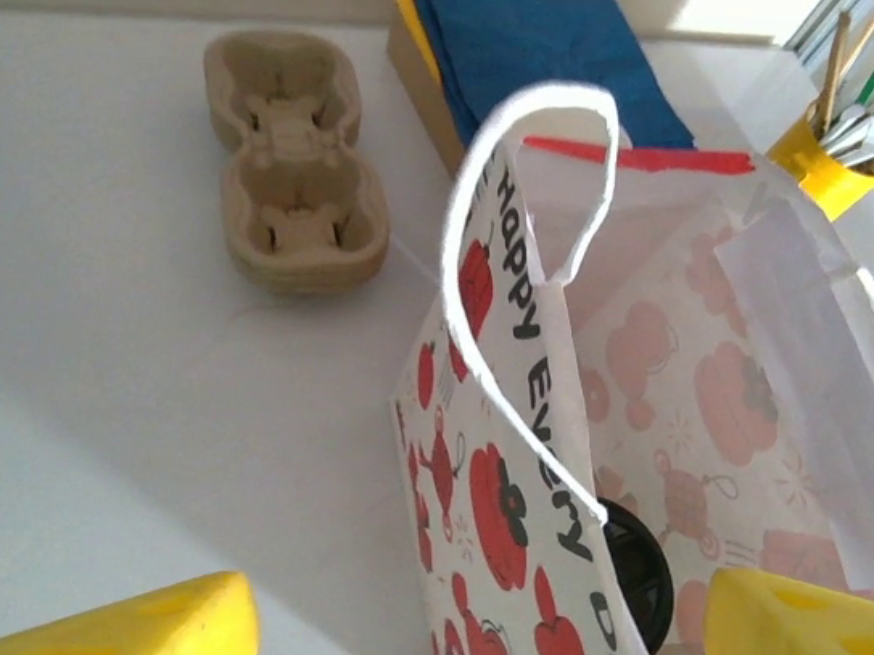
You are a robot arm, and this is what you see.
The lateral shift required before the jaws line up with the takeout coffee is 3 in to the right.
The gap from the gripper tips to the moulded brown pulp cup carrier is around 16 in.
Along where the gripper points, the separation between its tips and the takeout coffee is 6 in.
